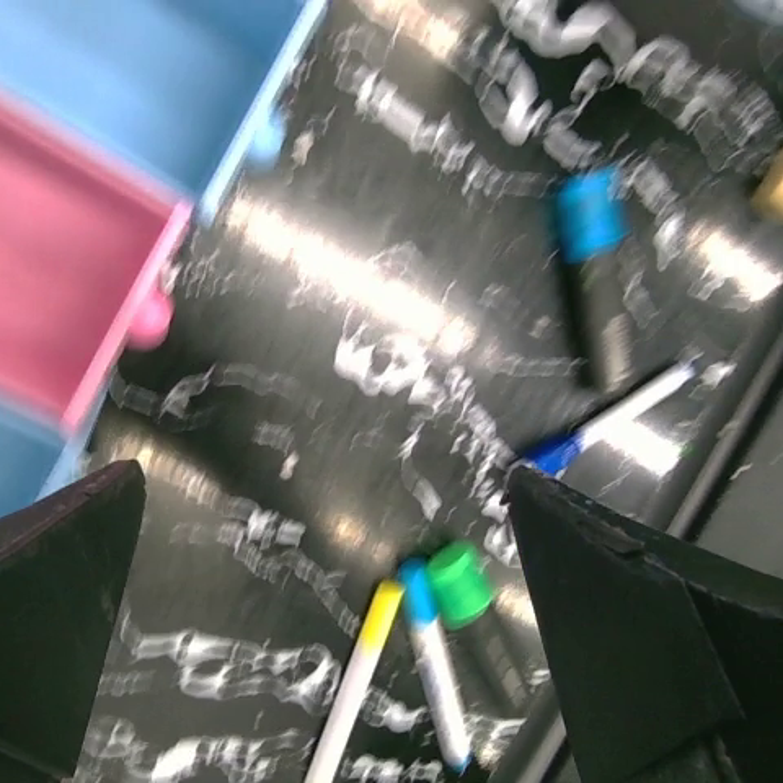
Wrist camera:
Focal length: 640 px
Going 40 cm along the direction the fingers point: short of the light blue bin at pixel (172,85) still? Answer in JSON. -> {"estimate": false}
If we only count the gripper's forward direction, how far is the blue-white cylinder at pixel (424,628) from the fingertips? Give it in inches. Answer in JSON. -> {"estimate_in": 1.4}
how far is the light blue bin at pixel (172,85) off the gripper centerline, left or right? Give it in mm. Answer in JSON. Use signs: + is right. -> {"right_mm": -62}
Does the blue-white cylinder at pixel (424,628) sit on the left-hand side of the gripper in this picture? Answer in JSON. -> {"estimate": false}
